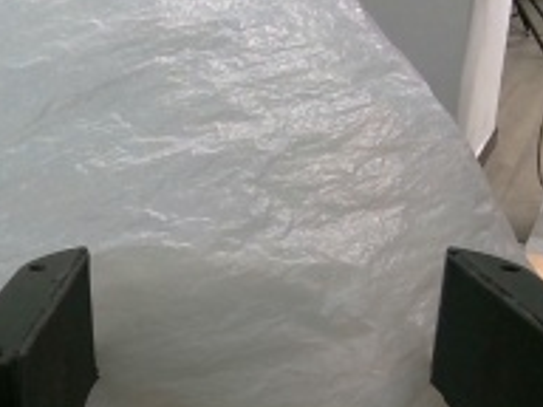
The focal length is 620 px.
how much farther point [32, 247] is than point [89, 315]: 3.6 cm
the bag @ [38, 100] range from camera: 16.6 cm
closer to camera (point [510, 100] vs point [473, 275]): point [473, 275]
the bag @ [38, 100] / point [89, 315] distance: 8.8 cm
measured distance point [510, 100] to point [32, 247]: 312.5 cm
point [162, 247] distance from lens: 12.9 cm
